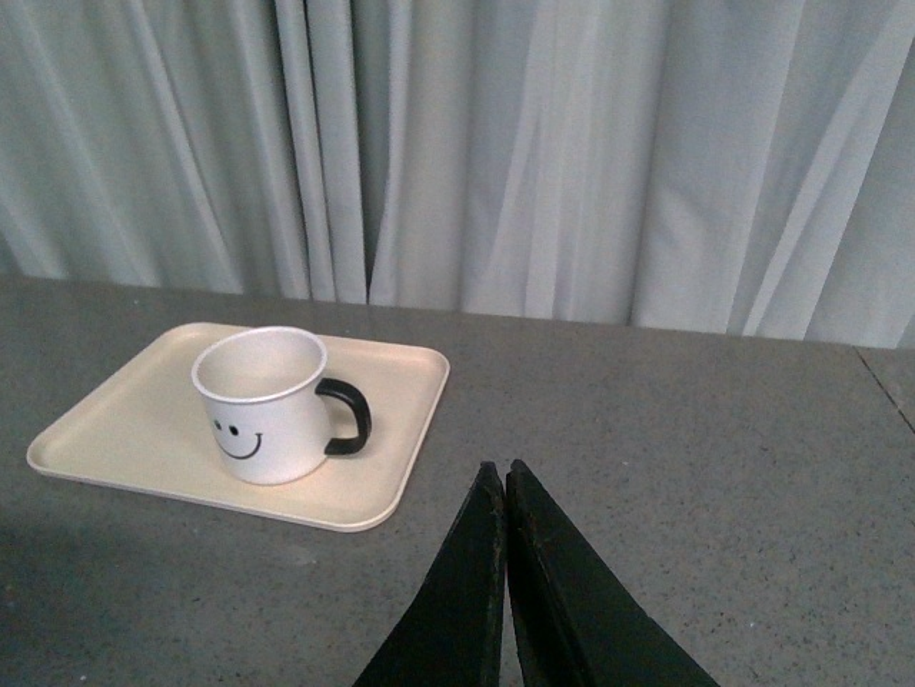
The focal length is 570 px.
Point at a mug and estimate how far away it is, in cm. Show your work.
Location: (262, 382)
Endpoints: (256, 330), (310, 472)
Apparent size = √((310 - 256)² + (472 - 330)²) = 152 px
True size ≈ 11.6 cm
Distance = focal length × true size / apparent size = 570 × 11.6 / 152 = 43.5 cm
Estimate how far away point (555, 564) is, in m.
0.072
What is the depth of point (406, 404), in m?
0.509
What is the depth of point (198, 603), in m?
0.341
